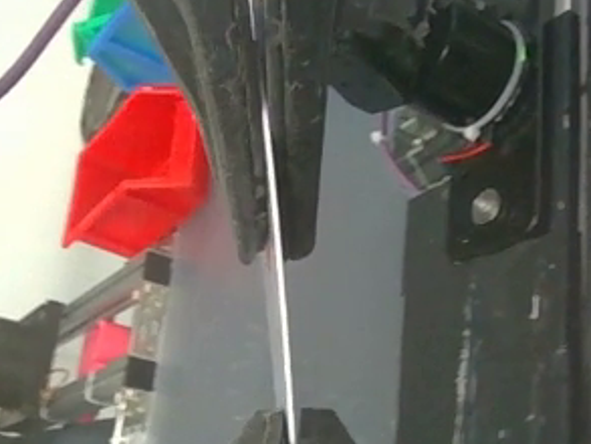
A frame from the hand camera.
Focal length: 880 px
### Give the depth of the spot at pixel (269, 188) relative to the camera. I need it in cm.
Around 13.9cm

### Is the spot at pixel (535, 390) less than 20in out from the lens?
Yes

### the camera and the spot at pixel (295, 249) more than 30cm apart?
No

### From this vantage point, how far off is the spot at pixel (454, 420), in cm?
Around 44.4cm

